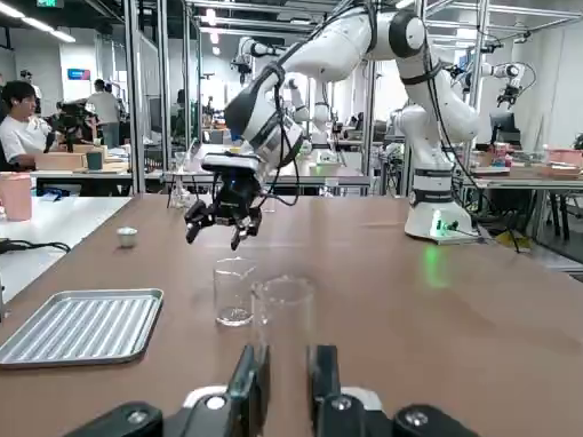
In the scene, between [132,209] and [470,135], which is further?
[132,209]

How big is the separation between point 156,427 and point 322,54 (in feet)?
2.80

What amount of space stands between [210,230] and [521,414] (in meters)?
0.99

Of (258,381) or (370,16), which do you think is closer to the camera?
(258,381)

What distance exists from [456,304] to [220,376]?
0.48 m

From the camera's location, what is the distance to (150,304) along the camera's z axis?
81.8 centimetres

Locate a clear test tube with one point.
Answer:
[284,308]

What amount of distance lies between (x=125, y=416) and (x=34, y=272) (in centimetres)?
104.4

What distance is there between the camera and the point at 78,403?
0.55 meters

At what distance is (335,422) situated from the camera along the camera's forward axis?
10.0 centimetres

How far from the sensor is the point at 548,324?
763 millimetres

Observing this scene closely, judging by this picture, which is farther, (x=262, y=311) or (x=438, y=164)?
(x=438, y=164)

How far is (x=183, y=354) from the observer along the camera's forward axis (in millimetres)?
662

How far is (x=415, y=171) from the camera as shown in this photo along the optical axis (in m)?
1.31

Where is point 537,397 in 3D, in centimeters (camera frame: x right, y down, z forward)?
(32.3, 23.5, 55.8)

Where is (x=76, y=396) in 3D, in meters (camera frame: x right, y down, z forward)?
(-0.268, 0.221, 0.560)

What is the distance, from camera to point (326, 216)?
156.7 cm

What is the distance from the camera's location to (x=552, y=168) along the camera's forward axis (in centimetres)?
293.5
